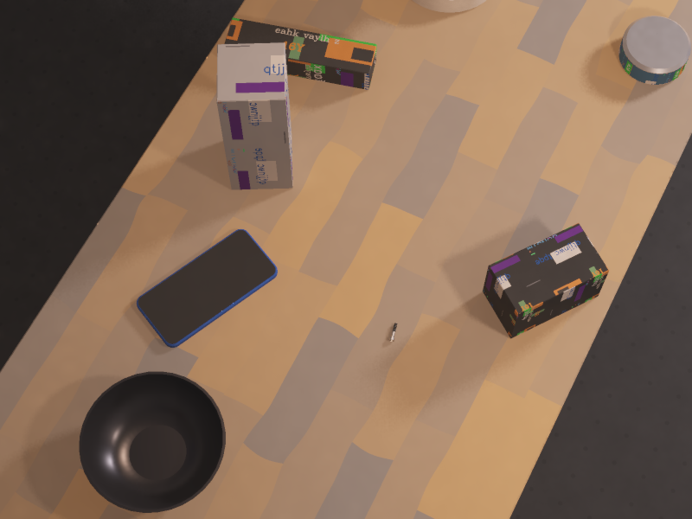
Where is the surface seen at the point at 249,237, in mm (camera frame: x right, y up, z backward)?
(-114, 26, -1603)

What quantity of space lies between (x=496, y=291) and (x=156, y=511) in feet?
1.46

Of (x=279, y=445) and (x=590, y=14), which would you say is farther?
(x=590, y=14)

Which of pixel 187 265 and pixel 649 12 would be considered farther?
pixel 649 12

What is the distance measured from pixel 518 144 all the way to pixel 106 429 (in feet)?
1.97

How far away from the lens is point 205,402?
1.49 meters

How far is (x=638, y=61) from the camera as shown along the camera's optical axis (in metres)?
1.67

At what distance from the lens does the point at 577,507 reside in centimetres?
210.9

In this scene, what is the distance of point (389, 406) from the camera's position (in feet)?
5.00

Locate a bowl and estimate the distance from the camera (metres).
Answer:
(152, 442), 1.505 metres

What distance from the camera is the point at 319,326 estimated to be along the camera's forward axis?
1565 mm

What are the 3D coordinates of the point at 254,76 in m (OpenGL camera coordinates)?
(-0.098, 0.197, -1.462)

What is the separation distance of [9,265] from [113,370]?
80.4 centimetres

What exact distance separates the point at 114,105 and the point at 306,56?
82.2 cm

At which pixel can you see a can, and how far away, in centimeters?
(654, 50), 167.8 centimeters

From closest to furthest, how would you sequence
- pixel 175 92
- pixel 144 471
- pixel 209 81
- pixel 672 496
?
pixel 144 471, pixel 209 81, pixel 672 496, pixel 175 92

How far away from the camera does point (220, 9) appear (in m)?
2.49

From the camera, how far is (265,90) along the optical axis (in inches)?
57.29

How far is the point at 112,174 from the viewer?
2351 millimetres
